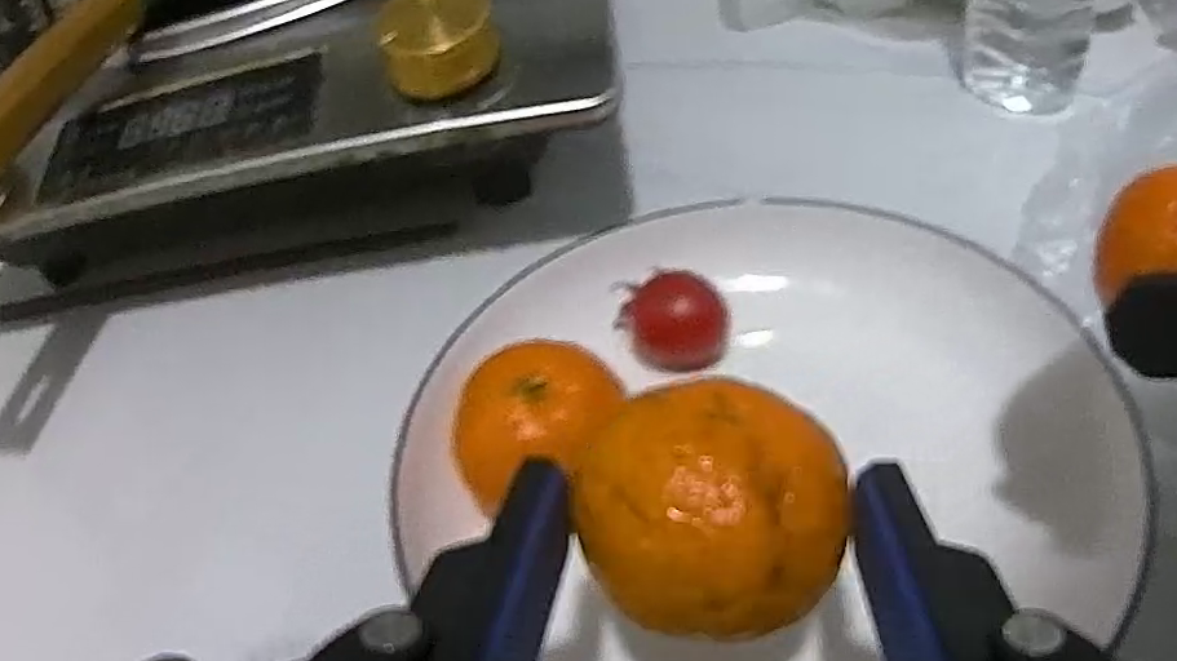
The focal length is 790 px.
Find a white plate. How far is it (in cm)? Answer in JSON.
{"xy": [907, 340], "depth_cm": 22.4}
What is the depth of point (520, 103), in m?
0.23
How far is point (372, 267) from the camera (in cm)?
27.8
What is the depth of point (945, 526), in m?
0.18
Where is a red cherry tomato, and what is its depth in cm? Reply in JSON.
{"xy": [678, 322], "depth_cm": 21.1}
